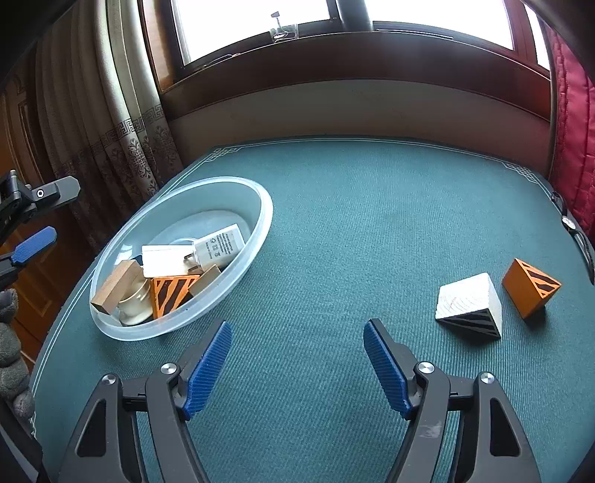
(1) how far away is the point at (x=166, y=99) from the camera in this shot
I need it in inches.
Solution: roughly 18.8 inches
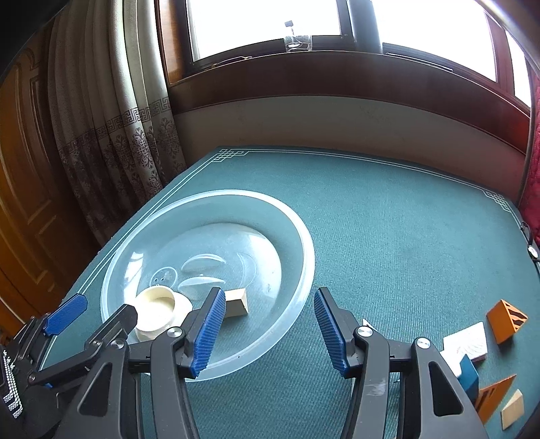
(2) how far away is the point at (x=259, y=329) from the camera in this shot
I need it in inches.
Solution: roughly 6.2 inches
